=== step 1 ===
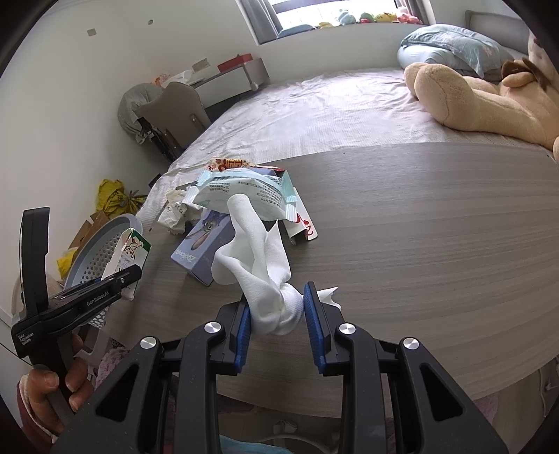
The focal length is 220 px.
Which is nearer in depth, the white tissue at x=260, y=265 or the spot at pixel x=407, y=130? The white tissue at x=260, y=265
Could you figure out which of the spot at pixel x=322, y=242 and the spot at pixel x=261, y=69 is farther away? The spot at pixel x=261, y=69
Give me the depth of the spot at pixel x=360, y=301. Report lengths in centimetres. 14.6 cm
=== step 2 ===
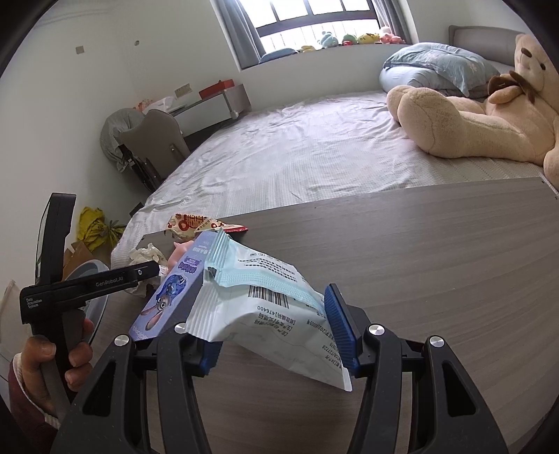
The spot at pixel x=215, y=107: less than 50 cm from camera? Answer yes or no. No
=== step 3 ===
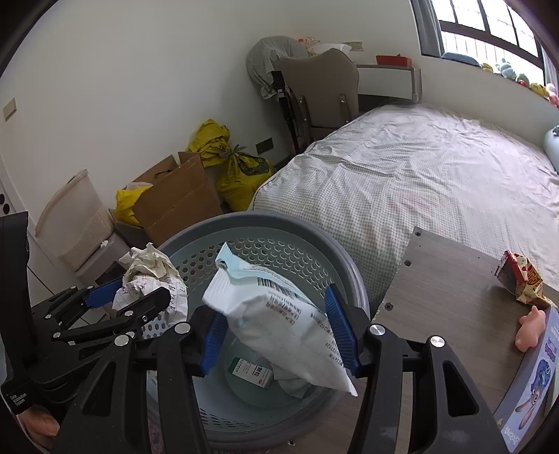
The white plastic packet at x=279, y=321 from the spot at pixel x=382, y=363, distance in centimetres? 5.6 cm
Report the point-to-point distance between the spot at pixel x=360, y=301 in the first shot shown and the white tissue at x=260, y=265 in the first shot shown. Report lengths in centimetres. 8.6 cm
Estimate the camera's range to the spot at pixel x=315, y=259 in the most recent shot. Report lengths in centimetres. 24.2 cm
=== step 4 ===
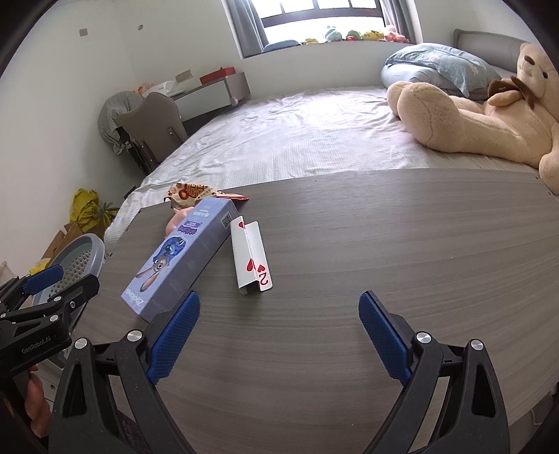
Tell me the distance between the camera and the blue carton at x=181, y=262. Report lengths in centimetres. 17.6 cm
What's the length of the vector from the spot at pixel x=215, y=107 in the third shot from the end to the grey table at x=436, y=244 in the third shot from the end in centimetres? 140.8 cm
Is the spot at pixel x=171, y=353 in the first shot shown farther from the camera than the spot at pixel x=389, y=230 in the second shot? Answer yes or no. No
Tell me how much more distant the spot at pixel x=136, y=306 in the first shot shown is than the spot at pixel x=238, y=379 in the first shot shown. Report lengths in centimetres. 8.6 cm
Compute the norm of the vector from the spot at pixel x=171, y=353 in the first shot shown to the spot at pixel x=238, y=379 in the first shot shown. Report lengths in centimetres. 9.6 cm
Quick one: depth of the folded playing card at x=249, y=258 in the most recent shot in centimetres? 17.6 cm
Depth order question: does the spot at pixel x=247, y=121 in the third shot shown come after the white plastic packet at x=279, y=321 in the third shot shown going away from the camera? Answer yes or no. Yes
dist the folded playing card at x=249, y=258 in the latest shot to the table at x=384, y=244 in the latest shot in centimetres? 11.7 cm
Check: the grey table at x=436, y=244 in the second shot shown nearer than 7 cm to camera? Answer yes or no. No
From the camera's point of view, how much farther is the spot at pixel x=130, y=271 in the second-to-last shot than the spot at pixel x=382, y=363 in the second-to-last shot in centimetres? 11.0 cm
